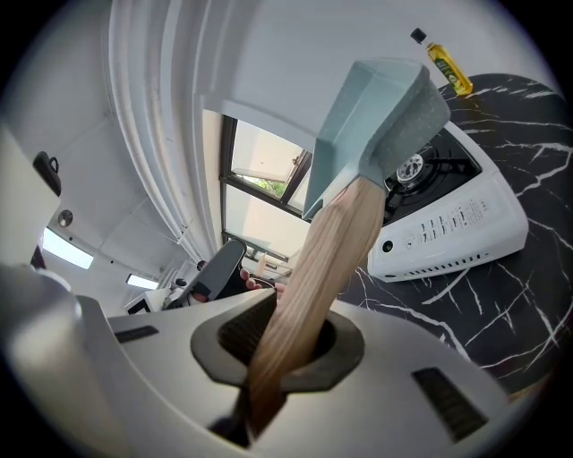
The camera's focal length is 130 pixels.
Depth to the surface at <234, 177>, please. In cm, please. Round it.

162

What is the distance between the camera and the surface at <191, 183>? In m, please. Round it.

1.42

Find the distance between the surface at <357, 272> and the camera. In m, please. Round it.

0.35

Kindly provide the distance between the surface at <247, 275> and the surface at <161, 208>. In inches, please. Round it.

59

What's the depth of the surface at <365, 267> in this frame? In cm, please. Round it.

33

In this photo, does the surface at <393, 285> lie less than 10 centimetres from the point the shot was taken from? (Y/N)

N

